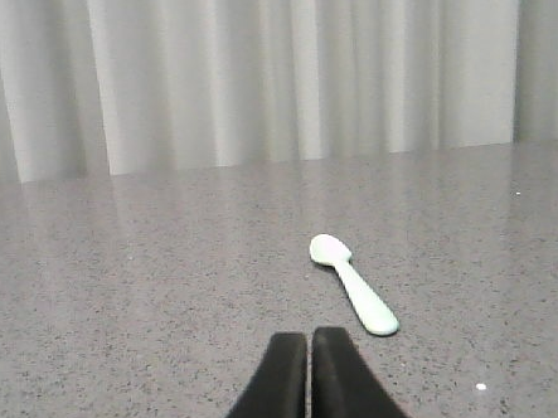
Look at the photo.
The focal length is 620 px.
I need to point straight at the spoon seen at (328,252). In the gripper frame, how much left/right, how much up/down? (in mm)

right: 24 mm, then down: 141 mm

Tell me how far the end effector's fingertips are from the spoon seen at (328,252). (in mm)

~379 mm

